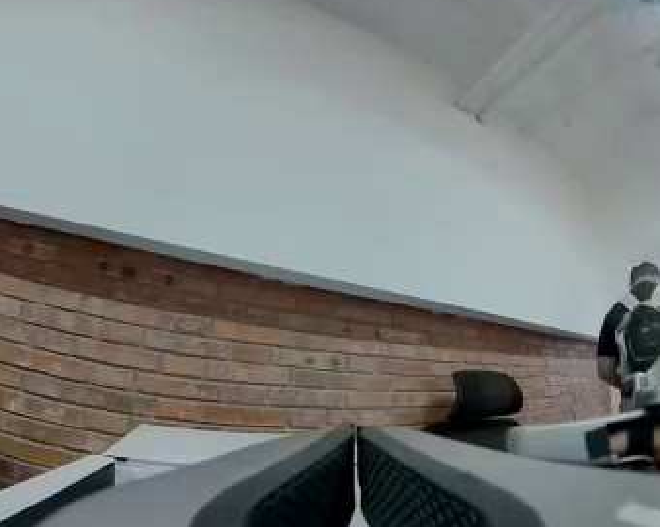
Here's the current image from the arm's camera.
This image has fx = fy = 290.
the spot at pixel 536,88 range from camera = 174.9 centimeters
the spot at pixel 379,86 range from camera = 136.7 centimeters
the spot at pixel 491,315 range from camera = 113.0 centimeters
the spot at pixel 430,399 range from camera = 100.5 centimeters
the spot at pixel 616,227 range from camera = 221.2 centimeters
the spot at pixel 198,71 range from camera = 93.4 centimeters
